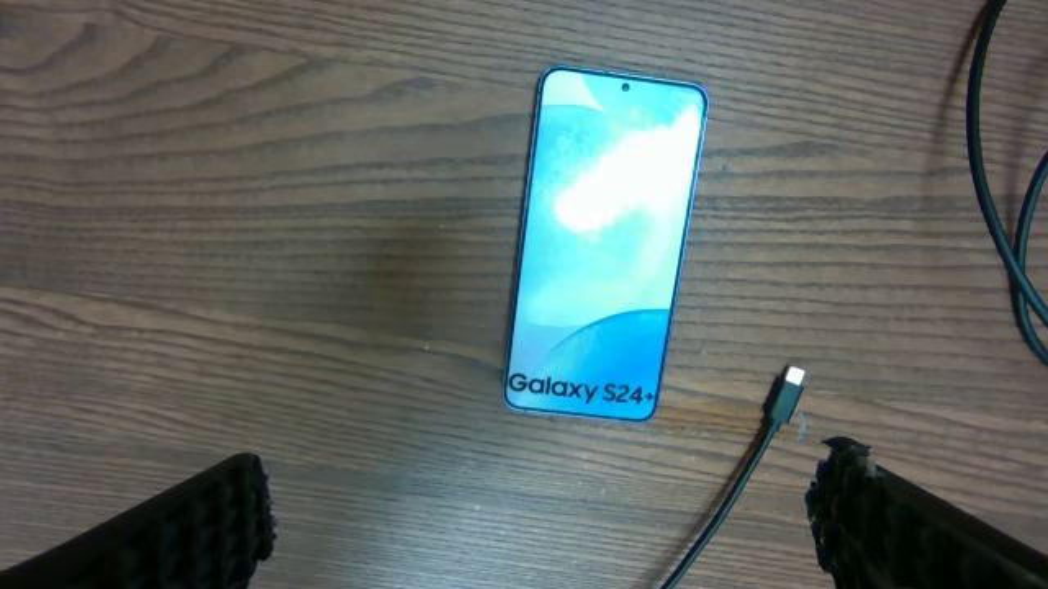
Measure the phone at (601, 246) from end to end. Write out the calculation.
Actual size ≈ 15.7 cm
Opposite edges: (577, 415), (626, 74)
Size in pixels = √((626 - 577)² + (415 - 74)²) = 345 px
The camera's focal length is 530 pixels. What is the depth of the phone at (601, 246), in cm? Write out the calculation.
Distance = focal length × actual size / size in pixels = 530 × 15.7 / 345 = 24.1 cm
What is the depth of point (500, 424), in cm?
26.5
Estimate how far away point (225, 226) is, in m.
0.245
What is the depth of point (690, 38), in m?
0.238
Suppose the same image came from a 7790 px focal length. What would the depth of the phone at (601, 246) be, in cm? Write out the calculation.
Distance = focal length × actual size / size in pixels = 7790 × 15.7 / 345 = 354.5 cm
